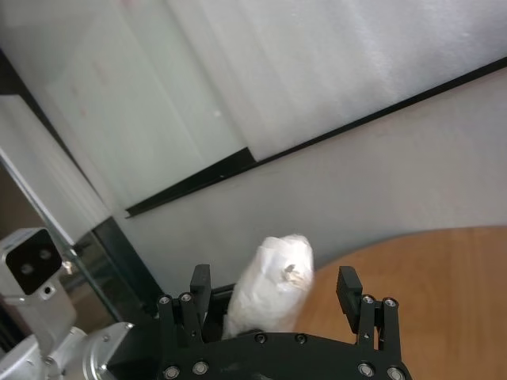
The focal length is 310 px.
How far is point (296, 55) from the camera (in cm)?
55.6
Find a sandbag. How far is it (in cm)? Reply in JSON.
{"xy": [270, 274], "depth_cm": 19.0}
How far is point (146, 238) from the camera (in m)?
1.962
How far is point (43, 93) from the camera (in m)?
1.928
